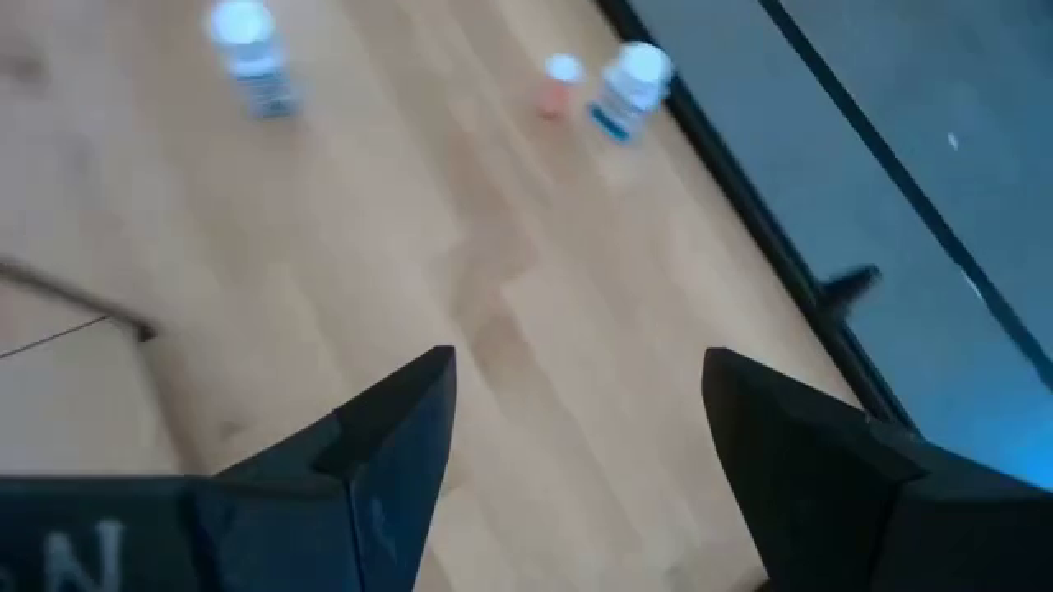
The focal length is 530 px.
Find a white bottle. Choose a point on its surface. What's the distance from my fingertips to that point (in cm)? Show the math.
Where the fingertips would meet: at (578, 387), depth ≈ 10.9 cm
White bottle: at (637, 74), depth ≈ 44.3 cm
Forward = object depth - fingertip depth = 44.3 - 10.9 = 33.4 cm
Right of the fingertips ≈ 8.2 cm
Down from the fingertips ≈ -20.4 cm
Straight-line distance = √(forward² + right² + down²) = √(33.4² + 8.2² + (-20.4)²) = 40.0 cm
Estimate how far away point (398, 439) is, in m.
0.077
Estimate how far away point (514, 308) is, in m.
0.455
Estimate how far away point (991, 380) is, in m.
1.561
